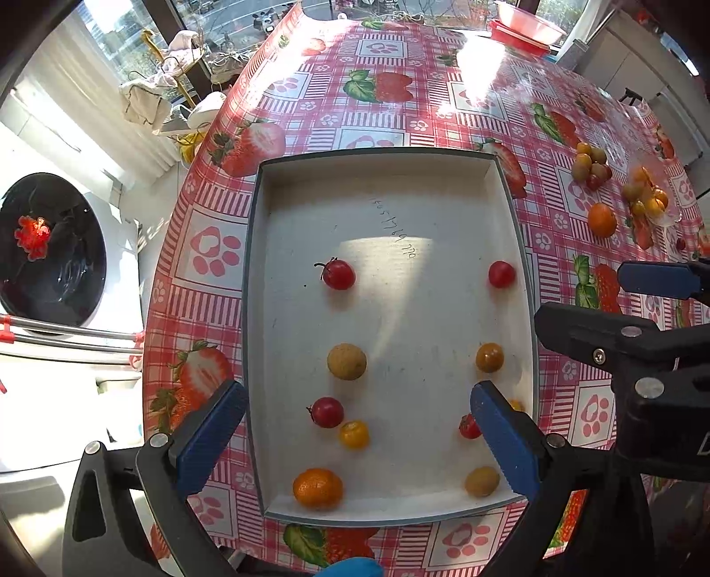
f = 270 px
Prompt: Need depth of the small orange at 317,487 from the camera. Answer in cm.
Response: 16.2 centimetres

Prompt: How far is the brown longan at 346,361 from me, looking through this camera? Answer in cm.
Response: 18.2 centimetres

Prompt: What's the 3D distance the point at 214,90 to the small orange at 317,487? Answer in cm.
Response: 137.0 centimetres

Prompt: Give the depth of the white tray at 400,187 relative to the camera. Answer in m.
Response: 0.225 metres

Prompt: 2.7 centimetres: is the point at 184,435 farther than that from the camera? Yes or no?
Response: yes

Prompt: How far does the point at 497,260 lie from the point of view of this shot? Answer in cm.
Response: 21.0 centimetres

